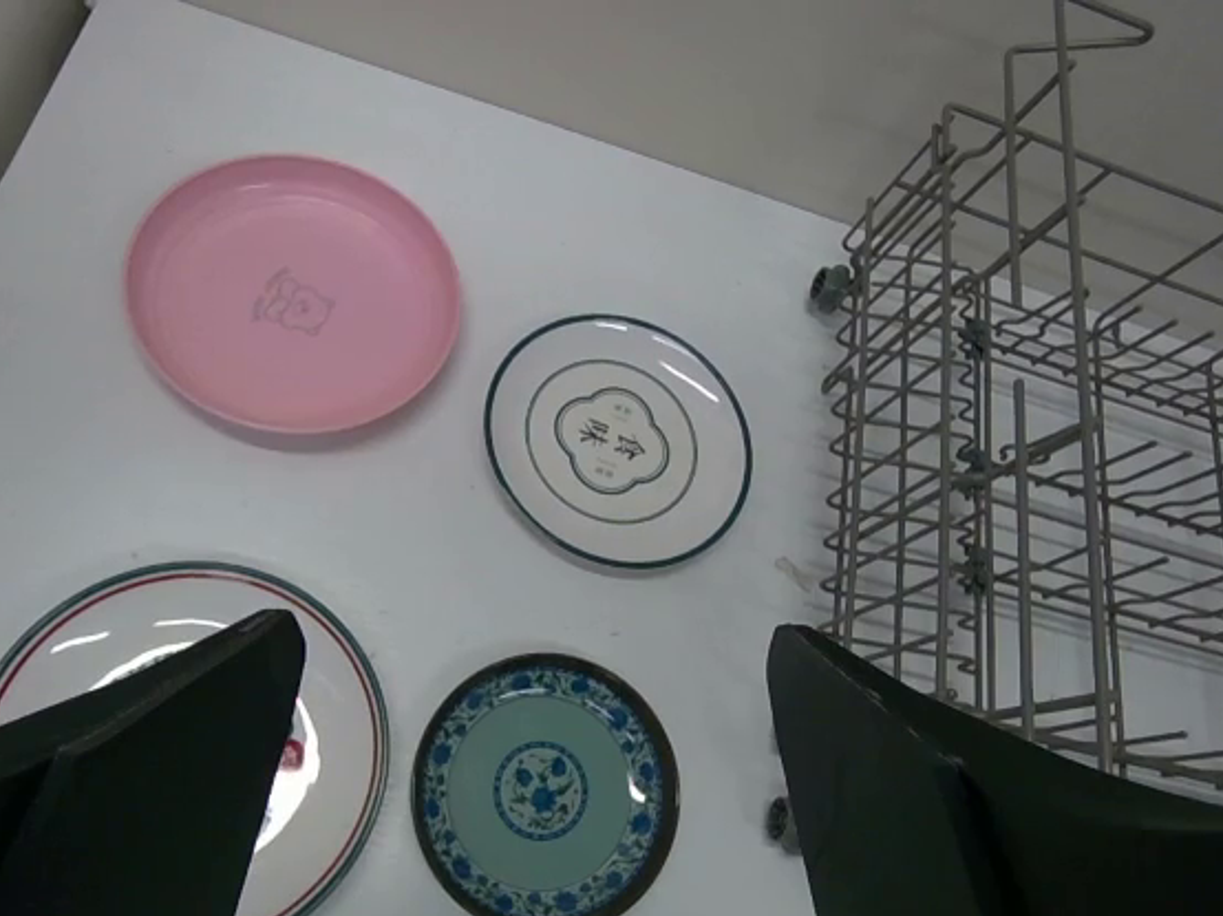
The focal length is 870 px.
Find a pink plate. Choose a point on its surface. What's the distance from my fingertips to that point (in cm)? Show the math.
Where the fingertips would meet: at (529, 634), depth: about 14.9 cm
Pink plate: at (292, 288), depth: about 54.7 cm
Ahead = object depth - fingertip depth = 54.7 - 14.9 = 39.8 cm
Right of the fingertips: about -16.6 cm
Down from the fingertips: about -17.4 cm
Distance = sqrt(ahead^2 + right^2 + down^2) = sqrt(39.8^2 + (-16.6)^2 + (-17.4)^2) = 46.5 cm
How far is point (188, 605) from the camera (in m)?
0.459
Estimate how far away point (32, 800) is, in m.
0.077
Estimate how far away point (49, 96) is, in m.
0.549
